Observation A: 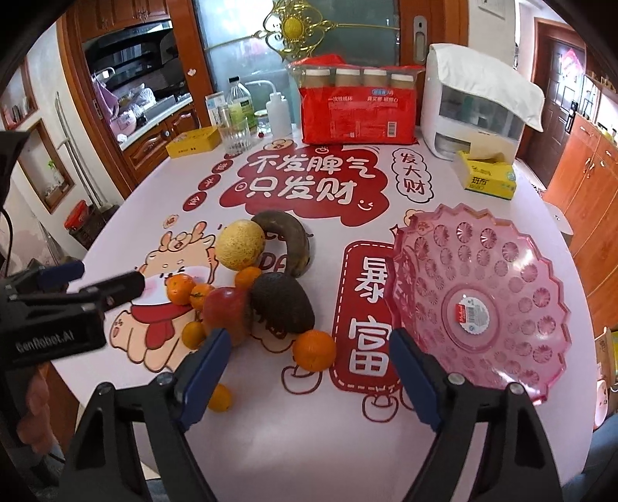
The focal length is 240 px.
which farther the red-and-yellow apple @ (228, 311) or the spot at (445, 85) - the spot at (445, 85)
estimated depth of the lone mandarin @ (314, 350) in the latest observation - 0.222m
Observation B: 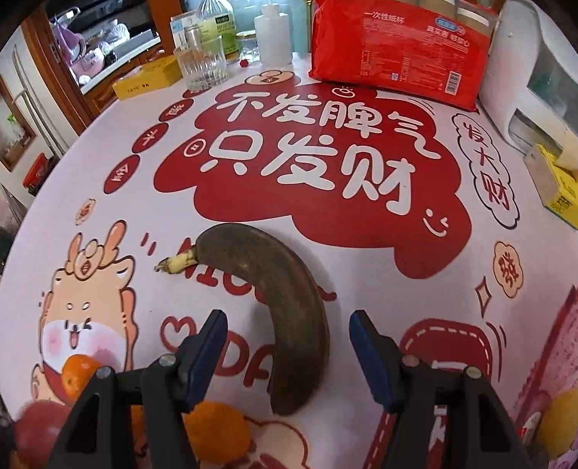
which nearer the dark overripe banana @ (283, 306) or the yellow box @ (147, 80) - the dark overripe banana
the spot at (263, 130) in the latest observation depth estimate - 0.241m
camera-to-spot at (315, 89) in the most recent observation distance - 0.288m
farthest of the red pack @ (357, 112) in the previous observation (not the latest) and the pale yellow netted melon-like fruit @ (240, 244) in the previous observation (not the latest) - the red pack
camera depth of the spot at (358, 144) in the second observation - 0.221m
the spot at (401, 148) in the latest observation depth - 0.218m
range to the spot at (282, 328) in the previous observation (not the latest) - 0.250m
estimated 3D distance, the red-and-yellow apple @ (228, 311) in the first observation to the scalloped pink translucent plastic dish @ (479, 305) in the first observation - 0.313m
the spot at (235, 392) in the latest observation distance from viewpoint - 0.121m
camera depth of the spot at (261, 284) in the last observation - 0.132m
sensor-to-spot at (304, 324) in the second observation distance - 0.116m
